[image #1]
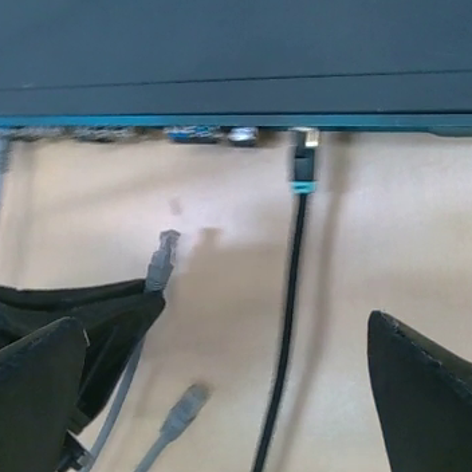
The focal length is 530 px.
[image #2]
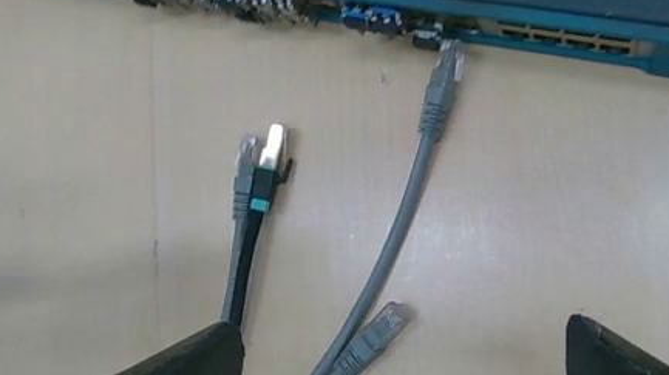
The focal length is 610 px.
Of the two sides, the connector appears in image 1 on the left.
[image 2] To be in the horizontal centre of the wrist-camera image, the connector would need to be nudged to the left.
